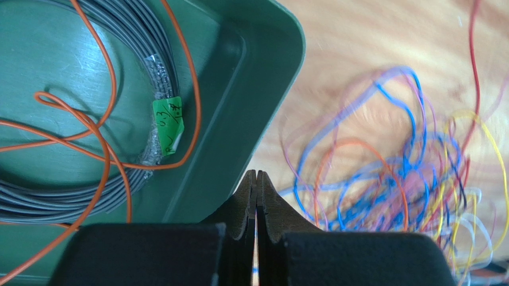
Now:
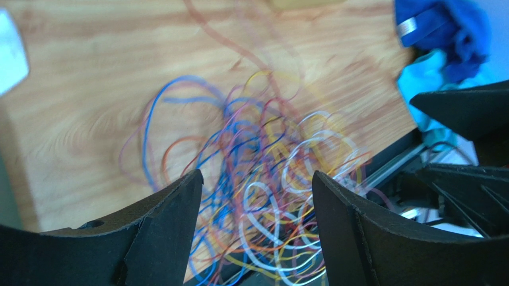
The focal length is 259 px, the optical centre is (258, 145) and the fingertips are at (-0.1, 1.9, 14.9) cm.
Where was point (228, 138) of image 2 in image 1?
[397, 169]
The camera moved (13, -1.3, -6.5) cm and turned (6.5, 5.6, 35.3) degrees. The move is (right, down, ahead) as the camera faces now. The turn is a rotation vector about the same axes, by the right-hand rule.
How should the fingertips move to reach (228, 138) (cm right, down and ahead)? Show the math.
Match in image 1: (397, 169)
Lens distortion: small
With the camera's turn undone = (397, 169) rotated by (-6.5, -5.6, -35.3) degrees = (365, 121)
Parallax in x = 365 - 228 = 137 px
Pixels from centre = 365 - 258 = 107 px
Depth = (focal length · move right - pixels from centre · move ahead) / parallax = (259 · 13 - 107 · (-6.5)) / 137 = (3367 - (-695.5)) / 137 = 4062.5 / 137 = 29.7 cm
Right of the camera = (x - centre x) · depth / focal length = (228 - 258) · 29.7 / 259 = -3.4 cm
Down from the camera = (y - centre y) · depth / focal length = (138 - 145) · 29.7 / 259 = -0.8 cm
From the fingertips = (right, down, depth) - fingertips = (-3.4, -0.8, 29.7) - (-0.1, 1.9, 14.9) = (-3.3, -2.7, 14.8) cm
Between the fingers? no
